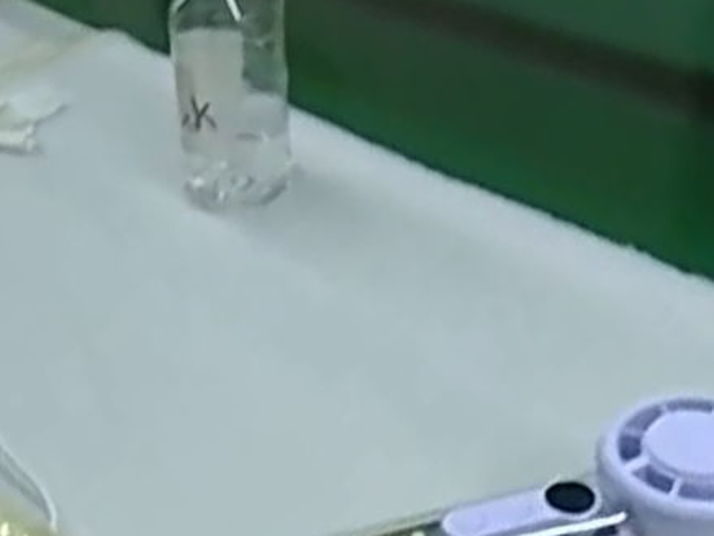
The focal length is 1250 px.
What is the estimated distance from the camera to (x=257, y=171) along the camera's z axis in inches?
25.28

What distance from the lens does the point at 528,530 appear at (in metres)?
0.389

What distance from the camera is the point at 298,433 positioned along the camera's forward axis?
785mm

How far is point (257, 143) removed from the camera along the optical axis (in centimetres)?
63.5

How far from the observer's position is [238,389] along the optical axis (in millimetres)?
787

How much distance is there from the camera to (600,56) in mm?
1244

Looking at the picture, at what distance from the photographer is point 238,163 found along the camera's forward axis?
25.10 inches

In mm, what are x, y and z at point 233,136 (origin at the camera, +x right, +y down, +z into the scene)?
(-63, -67, 629)

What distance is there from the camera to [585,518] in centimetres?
39.1

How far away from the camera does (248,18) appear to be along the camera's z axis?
63.1 cm
